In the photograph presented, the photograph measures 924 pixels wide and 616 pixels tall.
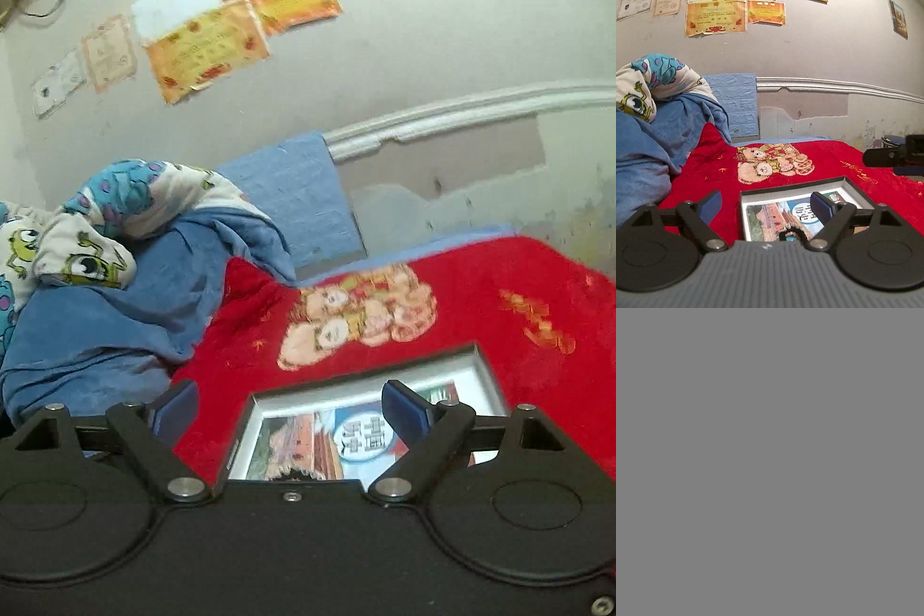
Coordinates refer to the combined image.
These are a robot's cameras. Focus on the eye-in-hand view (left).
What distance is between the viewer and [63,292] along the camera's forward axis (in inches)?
22.97

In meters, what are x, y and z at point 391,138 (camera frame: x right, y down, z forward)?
(0.251, -0.497, 0.944)

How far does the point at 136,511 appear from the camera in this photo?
1.80 inches

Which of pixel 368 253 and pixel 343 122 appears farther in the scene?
pixel 368 253

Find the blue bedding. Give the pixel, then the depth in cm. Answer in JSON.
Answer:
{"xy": [103, 332], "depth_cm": 56.1}

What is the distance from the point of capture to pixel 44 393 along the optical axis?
477 mm

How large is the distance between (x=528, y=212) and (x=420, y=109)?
489mm

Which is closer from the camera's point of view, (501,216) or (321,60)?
(321,60)

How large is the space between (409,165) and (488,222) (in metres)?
0.321

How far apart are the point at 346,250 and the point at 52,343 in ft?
2.812

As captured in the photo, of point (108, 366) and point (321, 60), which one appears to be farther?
point (321, 60)

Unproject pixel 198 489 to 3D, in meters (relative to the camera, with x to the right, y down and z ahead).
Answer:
(-0.019, 0.033, 0.055)

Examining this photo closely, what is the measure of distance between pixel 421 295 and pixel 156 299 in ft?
1.797

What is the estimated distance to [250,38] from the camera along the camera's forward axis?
83.7cm

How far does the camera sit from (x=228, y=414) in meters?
0.521

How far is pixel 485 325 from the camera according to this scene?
48.7 centimetres

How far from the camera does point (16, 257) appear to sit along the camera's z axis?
2.001ft

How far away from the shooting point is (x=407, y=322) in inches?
23.01
